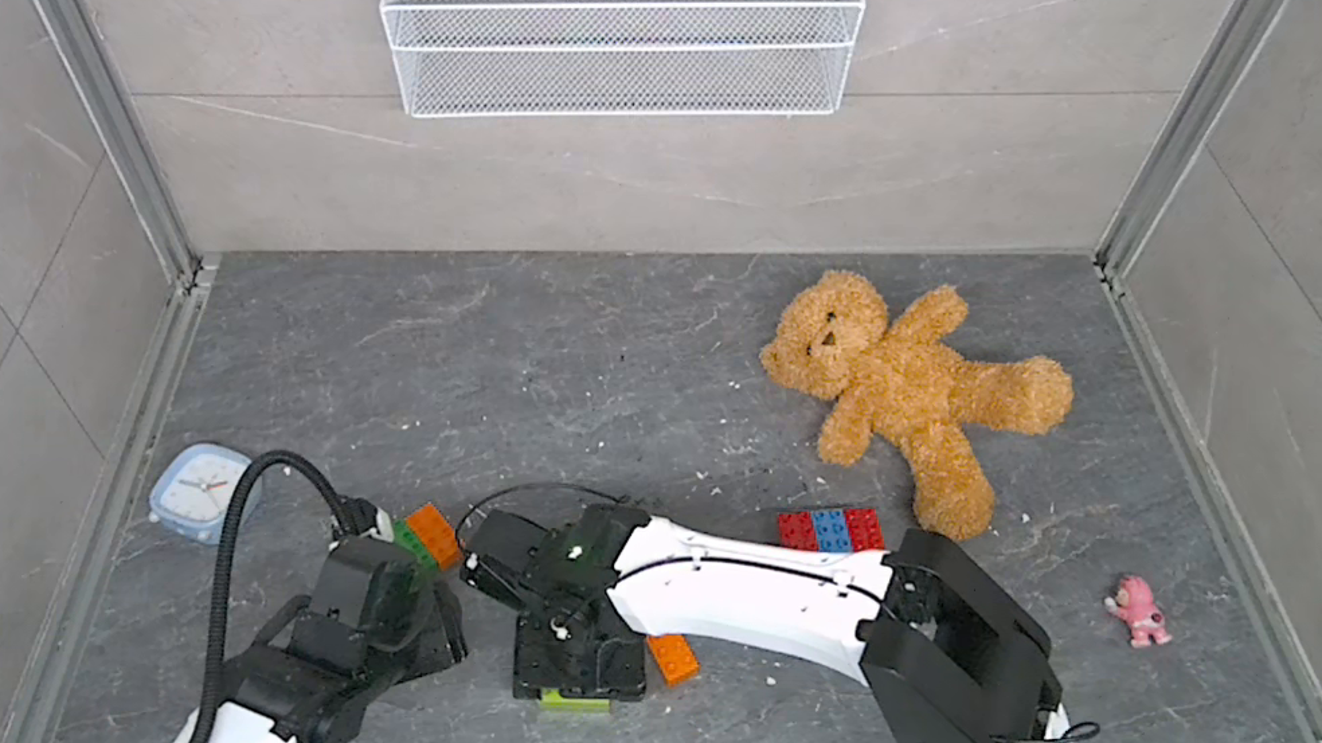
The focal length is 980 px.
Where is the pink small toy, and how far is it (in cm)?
(1131, 598), 91.6 cm
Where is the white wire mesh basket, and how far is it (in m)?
(755, 36), 0.900 m
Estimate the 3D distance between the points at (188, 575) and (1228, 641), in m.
0.999
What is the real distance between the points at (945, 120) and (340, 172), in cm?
70.6
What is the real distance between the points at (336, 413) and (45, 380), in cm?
28.7
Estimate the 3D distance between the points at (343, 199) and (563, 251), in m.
0.278
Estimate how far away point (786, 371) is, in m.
1.078
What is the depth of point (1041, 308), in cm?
119.3
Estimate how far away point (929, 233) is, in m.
1.239
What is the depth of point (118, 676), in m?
0.898
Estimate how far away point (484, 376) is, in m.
1.112
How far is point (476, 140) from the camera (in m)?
1.143
